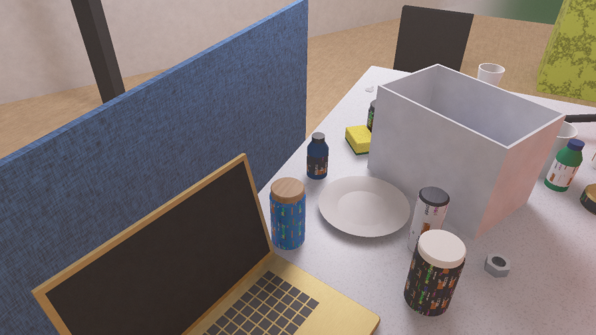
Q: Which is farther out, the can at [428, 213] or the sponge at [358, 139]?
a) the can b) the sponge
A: b)
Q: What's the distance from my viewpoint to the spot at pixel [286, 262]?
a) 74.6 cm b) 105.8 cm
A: a)
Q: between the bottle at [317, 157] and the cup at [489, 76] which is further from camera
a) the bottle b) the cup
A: b)
